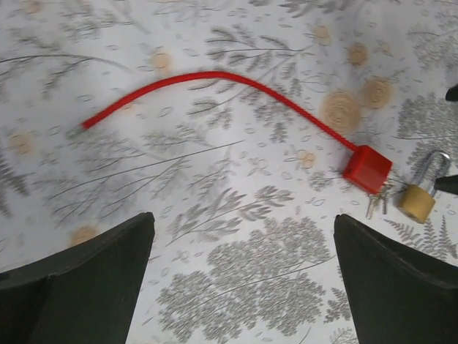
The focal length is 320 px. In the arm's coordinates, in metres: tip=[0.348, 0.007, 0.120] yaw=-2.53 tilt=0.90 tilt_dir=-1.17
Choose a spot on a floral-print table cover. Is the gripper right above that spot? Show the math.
Floral-print table cover: at (203, 156)
Where the gripper would land: (212, 201)
Error right in the image ≈ -0.008 m
Error up in the image ≈ 0.036 m
Image right, in the arm's axes = (cos(yaw), sin(yaw)) = (cos(-2.53), sin(-2.53)) = (-0.819, -0.574)
Image up, in the arm's axes = (-sin(yaw), cos(yaw)) = (0.574, -0.819)
Move = error right × image right + error up × image up = -0.008 × (-0.819, -0.574) + 0.036 × (0.574, -0.819) = (0.027, -0.025) m
Target = tip + move = (0.348, 0.007) + (0.027, -0.025) = (0.375, -0.018) m
Length of the move = √(0.027² + (-0.025)²) = 0.037 m
Lined up (within 0.02 m)? 0.037 ≥ 0.02, so no
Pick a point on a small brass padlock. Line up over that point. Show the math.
Small brass padlock: at (416, 203)
Where the gripper would land: (212, 201)
Error right in the image ≈ 0.187 m
Error up in the image ≈ -0.004 m
Image right, in the arm's axes = (cos(yaw), sin(yaw)) = (cos(-2.53), sin(-2.53)) = (-0.819, -0.574)
Image up, in the arm's axes = (-sin(yaw), cos(yaw)) = (0.574, -0.819)
Move = error right × image right + error up × image up = 0.187 × (-0.819, -0.574) + (-0.004) × (0.574, -0.819) = (-0.155, -0.104) m
Target = tip + move = (0.348, 0.007) + (-0.155, -0.104) = (0.193, -0.097) m
Length of the move = √((-0.155)² + (-0.104)²) = 0.187 m
Lined up before moving (within 0.02 m)? 0.187 ≥ 0.02, so no
